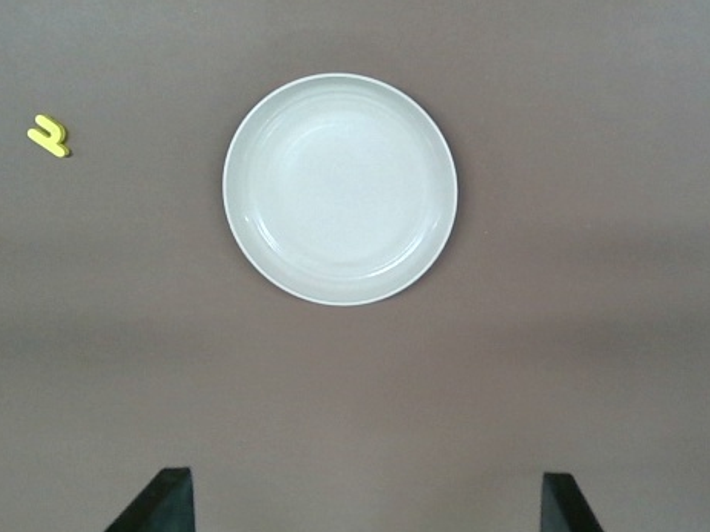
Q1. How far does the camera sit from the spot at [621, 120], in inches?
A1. I'd estimate 19.4 inches.

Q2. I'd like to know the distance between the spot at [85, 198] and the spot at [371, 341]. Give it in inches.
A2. Roughly 11.4 inches in a straight line.

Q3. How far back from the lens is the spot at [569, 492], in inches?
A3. Its depth is about 5.0 inches.

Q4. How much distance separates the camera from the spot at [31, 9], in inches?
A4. Around 20.1 inches.

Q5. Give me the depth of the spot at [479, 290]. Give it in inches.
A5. It's 21.5 inches away.

